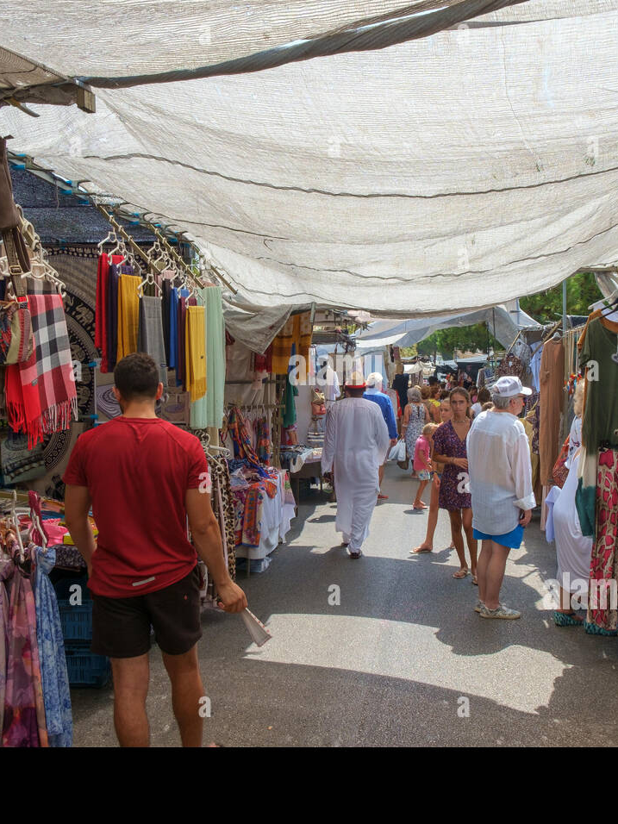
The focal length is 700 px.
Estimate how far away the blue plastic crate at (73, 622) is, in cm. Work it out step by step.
Opposite edges: (66, 602), (66, 643)
True size ≈ 27.8 cm
Size in pixels = 643 − 602 = 41 px
Depth = focal length × true size ÷ size in pixels = 700 × 27.8 ÷ 41 = 474.6 cm
